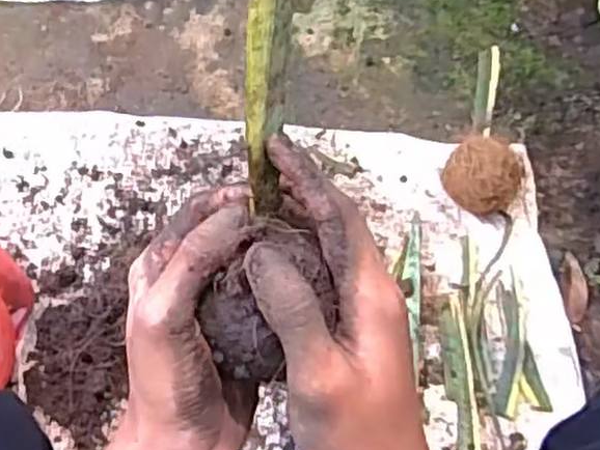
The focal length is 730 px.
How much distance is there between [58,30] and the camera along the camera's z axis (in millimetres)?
1134

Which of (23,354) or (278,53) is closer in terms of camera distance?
(278,53)

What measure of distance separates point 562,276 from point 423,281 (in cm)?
17.6

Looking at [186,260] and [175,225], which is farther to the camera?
[175,225]

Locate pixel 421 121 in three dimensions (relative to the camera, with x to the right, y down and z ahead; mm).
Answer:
(174, -156, 1116)

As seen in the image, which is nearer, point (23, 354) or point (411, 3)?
point (23, 354)

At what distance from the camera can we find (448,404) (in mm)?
883

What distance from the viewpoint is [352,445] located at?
1.008 feet

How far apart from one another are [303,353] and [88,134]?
0.82 meters

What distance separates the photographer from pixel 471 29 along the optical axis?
123.0 centimetres

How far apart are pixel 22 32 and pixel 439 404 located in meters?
0.83

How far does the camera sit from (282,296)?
29.7cm

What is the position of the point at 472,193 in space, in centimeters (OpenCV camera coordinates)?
(21.4, -4.5, 98.7)

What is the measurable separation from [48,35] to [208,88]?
0.29 meters

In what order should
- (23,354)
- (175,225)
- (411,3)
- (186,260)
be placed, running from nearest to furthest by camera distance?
(186,260) < (175,225) < (23,354) < (411,3)

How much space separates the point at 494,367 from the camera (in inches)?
35.86

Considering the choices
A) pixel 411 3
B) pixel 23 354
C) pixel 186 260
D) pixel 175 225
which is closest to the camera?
pixel 186 260

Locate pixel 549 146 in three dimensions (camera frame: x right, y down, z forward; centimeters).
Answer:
(34.4, -11.6, 110.3)

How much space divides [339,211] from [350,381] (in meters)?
0.07

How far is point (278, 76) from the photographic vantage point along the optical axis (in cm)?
32.4

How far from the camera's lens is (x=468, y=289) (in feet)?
3.16

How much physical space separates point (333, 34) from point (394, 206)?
34.7 centimetres

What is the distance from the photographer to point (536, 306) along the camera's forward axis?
37.59 inches
